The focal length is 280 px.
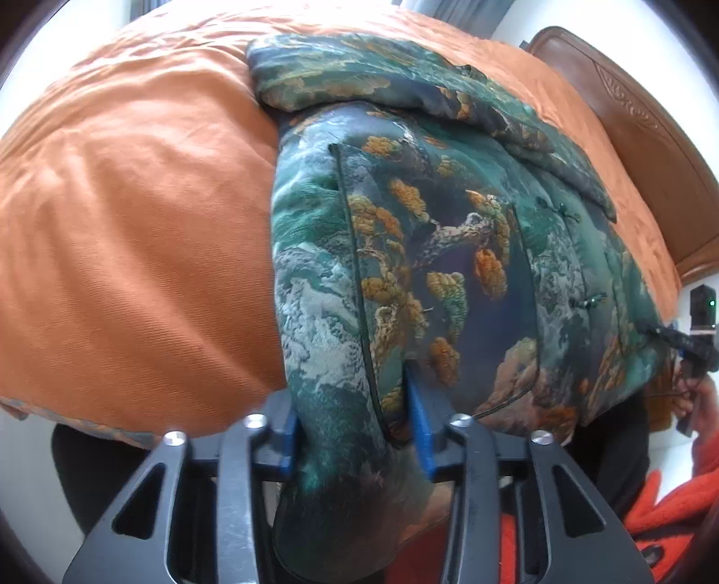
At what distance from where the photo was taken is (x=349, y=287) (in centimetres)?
10.5

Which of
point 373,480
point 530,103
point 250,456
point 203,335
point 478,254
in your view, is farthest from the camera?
point 530,103

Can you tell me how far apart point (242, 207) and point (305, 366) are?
10.0 cm

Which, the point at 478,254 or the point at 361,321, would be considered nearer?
the point at 361,321

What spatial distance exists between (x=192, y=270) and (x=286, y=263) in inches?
2.01

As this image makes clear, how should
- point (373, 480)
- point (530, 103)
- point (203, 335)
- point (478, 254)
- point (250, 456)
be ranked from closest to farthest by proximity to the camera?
1. point (250, 456)
2. point (373, 480)
3. point (203, 335)
4. point (478, 254)
5. point (530, 103)

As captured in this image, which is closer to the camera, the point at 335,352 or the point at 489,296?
the point at 335,352

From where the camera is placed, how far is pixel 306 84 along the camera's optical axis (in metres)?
0.182

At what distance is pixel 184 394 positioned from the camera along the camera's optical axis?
10.2 centimetres

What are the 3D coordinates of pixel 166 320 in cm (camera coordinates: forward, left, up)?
(10.7, 8.8, -1.1)

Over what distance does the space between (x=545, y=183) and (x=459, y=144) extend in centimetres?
14.0

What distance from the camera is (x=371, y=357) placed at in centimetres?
9.9

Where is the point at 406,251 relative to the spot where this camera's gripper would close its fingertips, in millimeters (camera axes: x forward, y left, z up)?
(2, -24, 57)

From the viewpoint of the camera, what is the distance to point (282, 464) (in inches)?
2.58

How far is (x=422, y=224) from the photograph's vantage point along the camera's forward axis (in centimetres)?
14.3

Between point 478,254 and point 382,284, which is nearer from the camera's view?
point 382,284

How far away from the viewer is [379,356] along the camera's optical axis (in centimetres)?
10.1

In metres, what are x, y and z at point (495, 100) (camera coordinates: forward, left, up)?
(0.239, -0.166, 0.236)

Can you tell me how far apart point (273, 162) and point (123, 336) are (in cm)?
14.4

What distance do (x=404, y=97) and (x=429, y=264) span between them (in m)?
0.170

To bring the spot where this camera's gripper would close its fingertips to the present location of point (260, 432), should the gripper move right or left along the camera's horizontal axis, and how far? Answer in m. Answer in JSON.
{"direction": "left", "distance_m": 0.028}

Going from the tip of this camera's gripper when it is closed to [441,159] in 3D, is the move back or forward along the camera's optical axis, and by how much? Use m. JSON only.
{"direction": "forward", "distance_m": 0.035}

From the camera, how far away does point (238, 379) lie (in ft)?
0.366

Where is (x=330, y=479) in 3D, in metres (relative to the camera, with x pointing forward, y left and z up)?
(0.080, 0.009, -0.061)

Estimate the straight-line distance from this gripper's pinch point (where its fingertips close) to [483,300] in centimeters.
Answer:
8.2

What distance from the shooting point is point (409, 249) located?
0.135 metres

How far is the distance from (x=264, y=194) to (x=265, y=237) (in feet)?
0.105
